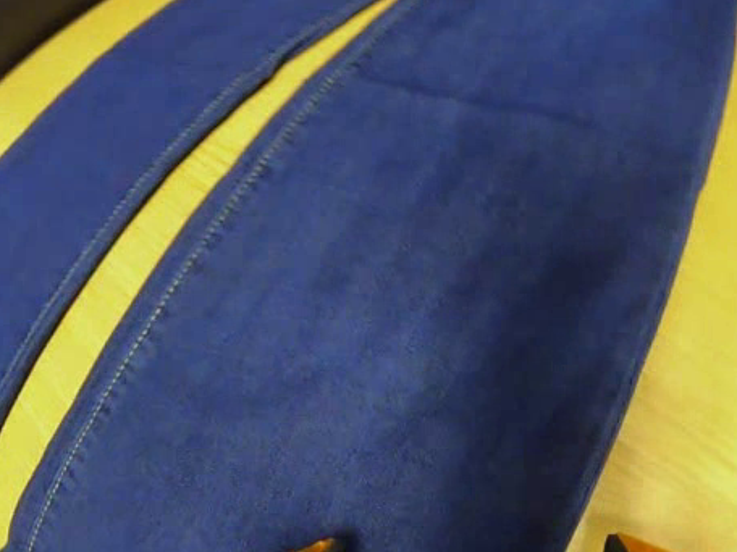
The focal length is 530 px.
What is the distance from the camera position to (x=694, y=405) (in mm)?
129

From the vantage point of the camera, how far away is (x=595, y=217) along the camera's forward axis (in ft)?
0.53

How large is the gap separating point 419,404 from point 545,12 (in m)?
0.22

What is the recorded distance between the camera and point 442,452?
0.457 feet

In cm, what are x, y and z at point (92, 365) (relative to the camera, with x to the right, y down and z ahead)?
(-11.6, 3.7, 19.0)

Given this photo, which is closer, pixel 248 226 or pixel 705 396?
pixel 705 396

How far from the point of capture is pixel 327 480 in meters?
0.14

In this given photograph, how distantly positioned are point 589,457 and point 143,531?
153mm

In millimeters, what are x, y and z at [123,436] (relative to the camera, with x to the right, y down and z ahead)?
(-94, 62, 168)

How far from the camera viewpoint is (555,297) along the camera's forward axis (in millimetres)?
153

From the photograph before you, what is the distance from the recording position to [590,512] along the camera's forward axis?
0.407 ft

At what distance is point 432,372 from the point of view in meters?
0.15

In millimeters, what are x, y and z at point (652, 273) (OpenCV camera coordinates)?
(90, -3, 148)

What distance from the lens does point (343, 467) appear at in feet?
0.47

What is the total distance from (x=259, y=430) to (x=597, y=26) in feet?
0.80

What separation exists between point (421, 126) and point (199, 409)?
5.65 inches

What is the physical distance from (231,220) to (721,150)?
0.19 metres

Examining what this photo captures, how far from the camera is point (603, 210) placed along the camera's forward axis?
6.40 inches

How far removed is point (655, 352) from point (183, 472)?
161 mm

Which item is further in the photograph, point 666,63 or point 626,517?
point 666,63
